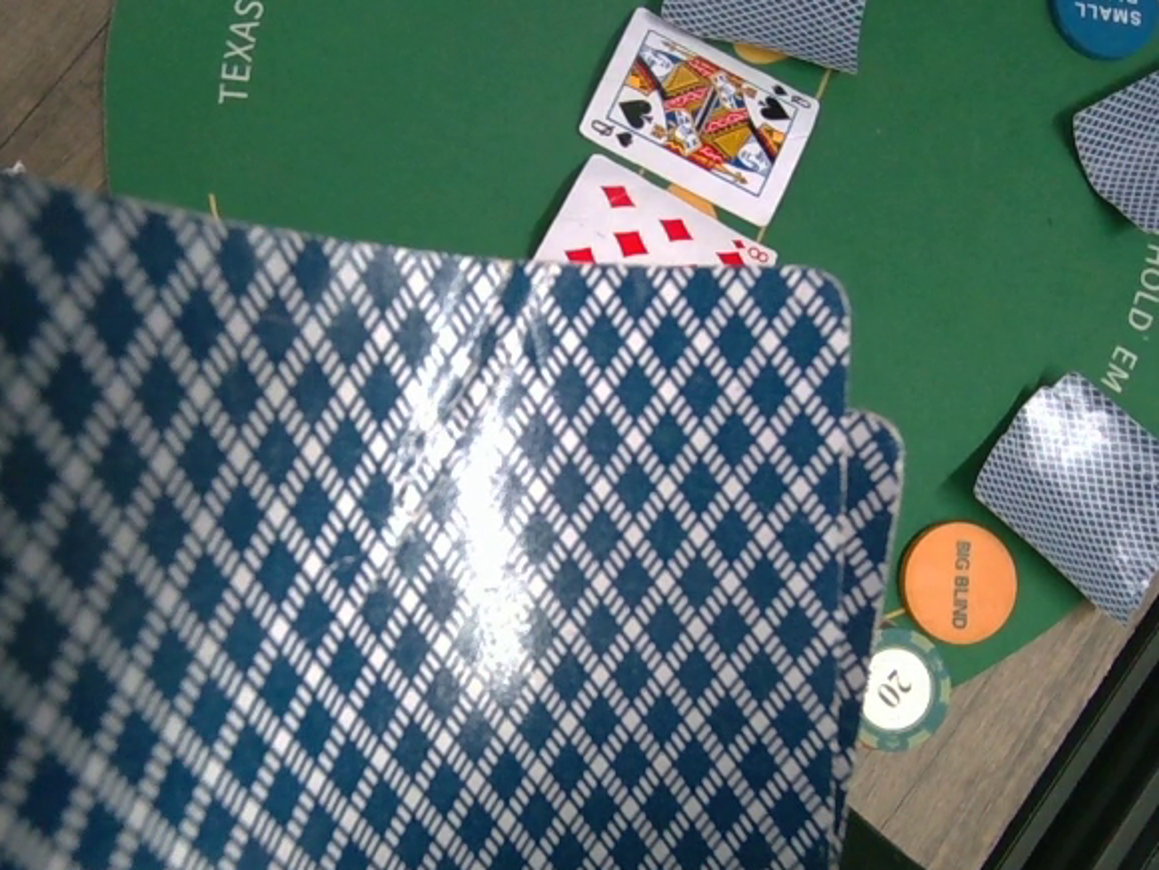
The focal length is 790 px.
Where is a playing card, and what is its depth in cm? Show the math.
Location: (686, 111)
Opposite edges: (608, 70), (795, 165)
Size in pixels = sqrt((795 - 608)^2 + (165 - 70)^2) = 210 px
Real size: about 8.4 cm
Distance from the camera = focal length * real size / size in pixels = 790 * 8.4 / 210 = 31.6 cm
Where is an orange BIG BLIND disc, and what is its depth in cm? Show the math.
Location: (956, 571)
Opposite edges: (959, 523), (959, 645)
Size in pixels = 645 - 523 = 122 px
Real size: about 4.8 cm
Distance from the camera = focal length * real size / size in pixels = 790 * 4.8 / 122 = 31.1 cm
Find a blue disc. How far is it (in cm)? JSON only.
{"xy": [1108, 21], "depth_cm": 33.5}
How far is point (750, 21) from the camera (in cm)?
31.5
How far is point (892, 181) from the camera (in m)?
0.324
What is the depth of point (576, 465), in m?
0.057
